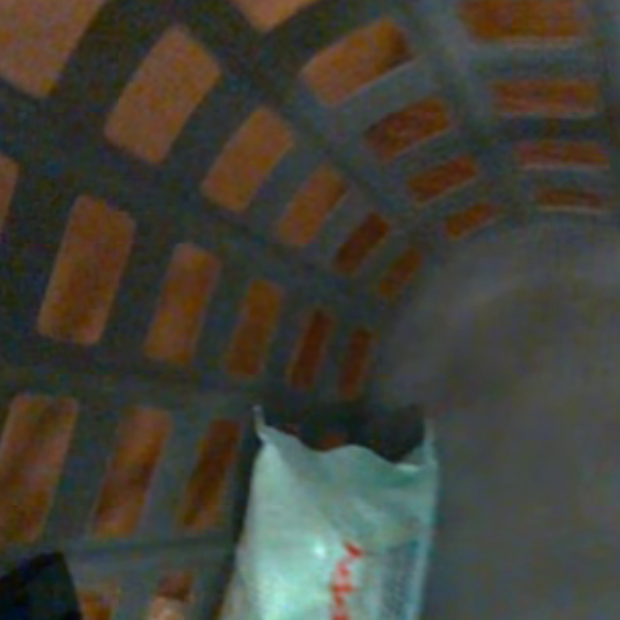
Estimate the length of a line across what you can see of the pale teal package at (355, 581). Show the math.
True span ≈ 4.9 cm
Endpoints: (238, 556), (420, 595)
Span in the image = √((420 − 238)² + (595 − 556)²) = 186 px
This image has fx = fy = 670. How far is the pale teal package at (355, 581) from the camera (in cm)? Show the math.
Depth = focal length × true span / span in the image = 670 × 4.9 / 186 = 17.7 cm
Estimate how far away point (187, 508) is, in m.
0.151
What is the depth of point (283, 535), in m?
0.161
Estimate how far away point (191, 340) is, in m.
0.140
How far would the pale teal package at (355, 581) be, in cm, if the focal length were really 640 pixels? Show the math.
Depth = focal length × true span / span in the image = 640 × 4.9 / 186 = 16.9 cm
